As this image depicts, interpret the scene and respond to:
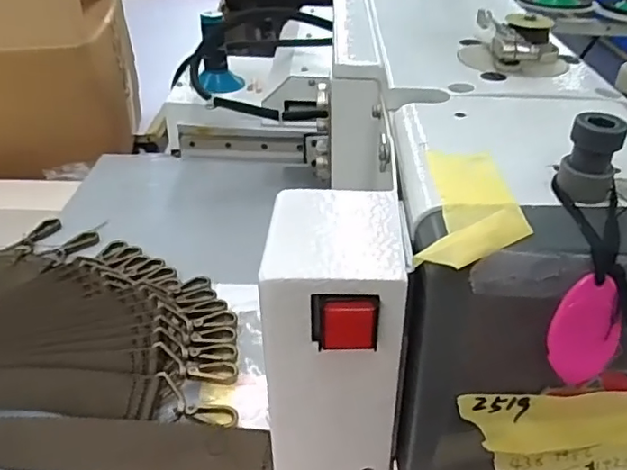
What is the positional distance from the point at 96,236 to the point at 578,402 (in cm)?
53.5

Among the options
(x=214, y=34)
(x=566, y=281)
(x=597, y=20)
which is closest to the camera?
(x=566, y=281)

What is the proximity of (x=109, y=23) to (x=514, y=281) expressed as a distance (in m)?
0.778

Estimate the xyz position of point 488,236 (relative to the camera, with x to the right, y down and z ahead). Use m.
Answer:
(0.049, 0.000, 0.157)

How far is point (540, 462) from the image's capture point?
0.190m

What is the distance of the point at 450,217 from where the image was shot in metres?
0.172

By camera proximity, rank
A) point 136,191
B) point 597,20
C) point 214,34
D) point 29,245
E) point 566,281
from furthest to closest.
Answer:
point 597,20 > point 214,34 > point 136,191 > point 29,245 > point 566,281

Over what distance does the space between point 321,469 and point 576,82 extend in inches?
8.05

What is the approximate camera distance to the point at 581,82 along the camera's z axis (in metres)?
0.262

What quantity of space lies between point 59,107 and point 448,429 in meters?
0.690

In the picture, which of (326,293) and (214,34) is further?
(214,34)

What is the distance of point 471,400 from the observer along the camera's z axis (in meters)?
0.177

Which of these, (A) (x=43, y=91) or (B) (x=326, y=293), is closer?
(B) (x=326, y=293)

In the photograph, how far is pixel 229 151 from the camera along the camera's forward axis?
670mm

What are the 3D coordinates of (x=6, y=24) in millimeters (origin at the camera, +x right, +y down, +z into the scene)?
(-355, -246, 708)

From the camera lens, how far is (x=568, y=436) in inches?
7.23

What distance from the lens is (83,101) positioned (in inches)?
28.84

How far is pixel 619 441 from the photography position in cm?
18.4

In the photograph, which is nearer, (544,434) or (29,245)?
(544,434)

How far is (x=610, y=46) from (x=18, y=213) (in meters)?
0.999

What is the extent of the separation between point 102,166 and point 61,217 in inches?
4.35

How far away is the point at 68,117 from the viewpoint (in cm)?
74.1

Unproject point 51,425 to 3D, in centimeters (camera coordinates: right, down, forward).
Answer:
(-16.9, 12.4, 39.5)
